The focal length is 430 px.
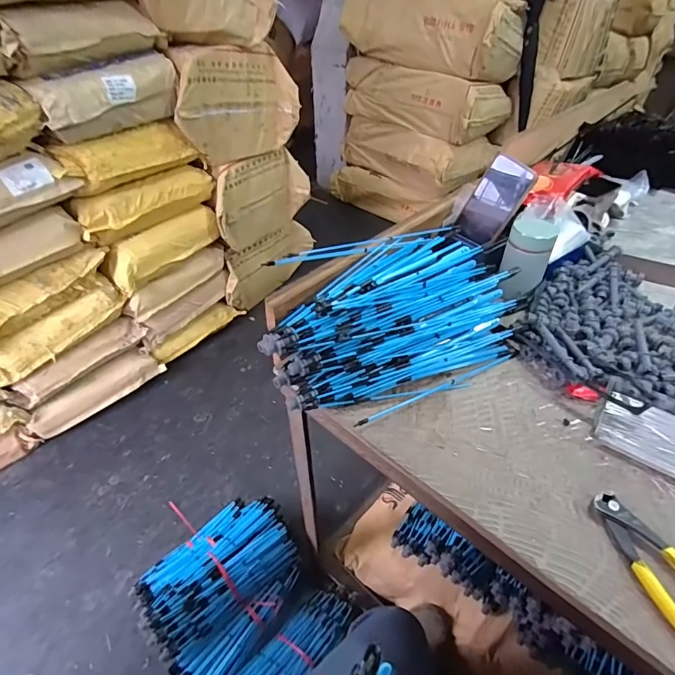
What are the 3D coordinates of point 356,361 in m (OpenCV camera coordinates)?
(0.022, 0.028, 0.507)

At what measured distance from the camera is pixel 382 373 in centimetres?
52.6

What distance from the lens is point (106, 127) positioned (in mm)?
1121

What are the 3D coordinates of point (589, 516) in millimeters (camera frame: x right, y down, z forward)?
(246, 175, 423)

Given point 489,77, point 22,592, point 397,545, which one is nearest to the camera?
point 397,545

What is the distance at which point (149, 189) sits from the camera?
4.192 ft

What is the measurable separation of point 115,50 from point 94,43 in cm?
5.0

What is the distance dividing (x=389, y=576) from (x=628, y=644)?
63.9 cm

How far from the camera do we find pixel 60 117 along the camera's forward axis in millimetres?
1018

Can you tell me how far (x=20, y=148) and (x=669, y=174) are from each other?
1.439 meters

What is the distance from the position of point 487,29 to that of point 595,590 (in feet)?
6.071

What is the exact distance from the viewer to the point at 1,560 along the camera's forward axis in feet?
3.542

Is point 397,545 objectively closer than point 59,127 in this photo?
Yes

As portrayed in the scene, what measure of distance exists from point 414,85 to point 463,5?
0.323 meters

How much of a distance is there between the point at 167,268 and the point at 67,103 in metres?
0.504

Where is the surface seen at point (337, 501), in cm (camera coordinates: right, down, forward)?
(0.1, 45.7, 120.6)

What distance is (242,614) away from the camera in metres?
0.839

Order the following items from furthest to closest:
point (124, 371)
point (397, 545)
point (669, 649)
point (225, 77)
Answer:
1. point (124, 371)
2. point (225, 77)
3. point (397, 545)
4. point (669, 649)

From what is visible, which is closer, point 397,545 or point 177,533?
point 397,545

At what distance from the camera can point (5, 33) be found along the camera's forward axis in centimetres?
90.9

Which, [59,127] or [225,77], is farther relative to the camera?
[225,77]

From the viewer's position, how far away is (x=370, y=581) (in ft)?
3.073

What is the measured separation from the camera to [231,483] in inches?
49.20
